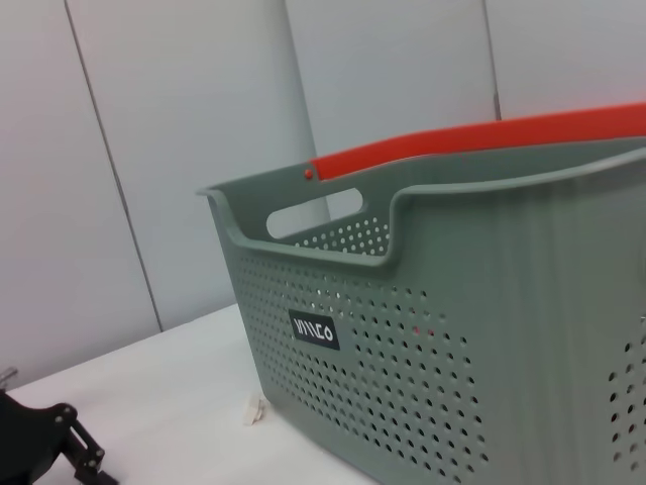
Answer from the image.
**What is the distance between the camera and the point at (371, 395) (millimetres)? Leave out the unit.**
355

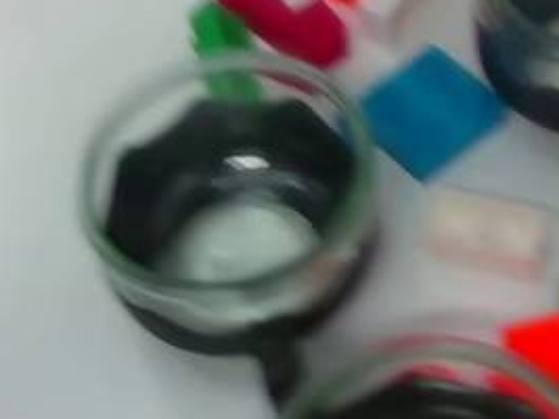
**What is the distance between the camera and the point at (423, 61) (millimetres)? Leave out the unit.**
378

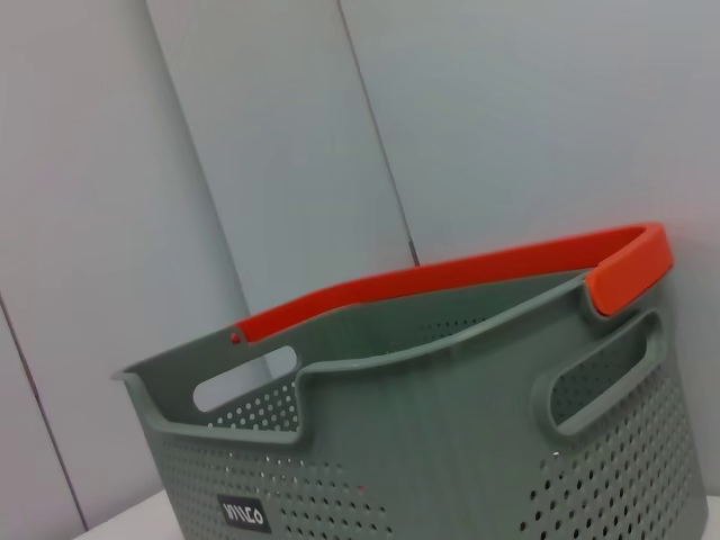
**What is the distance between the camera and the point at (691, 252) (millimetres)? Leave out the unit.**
414

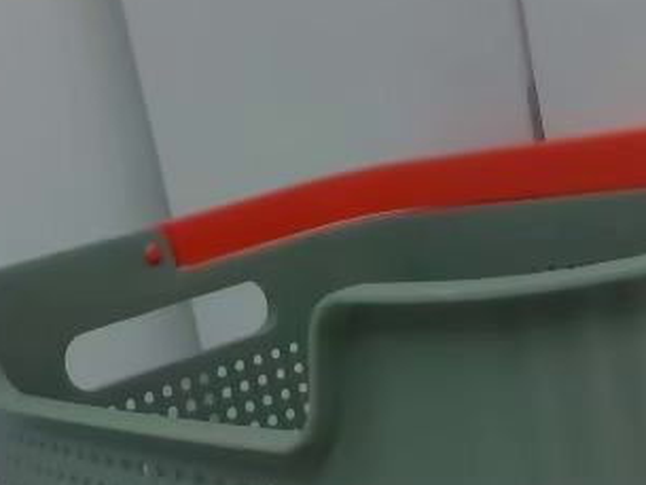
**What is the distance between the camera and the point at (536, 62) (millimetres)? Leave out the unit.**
556

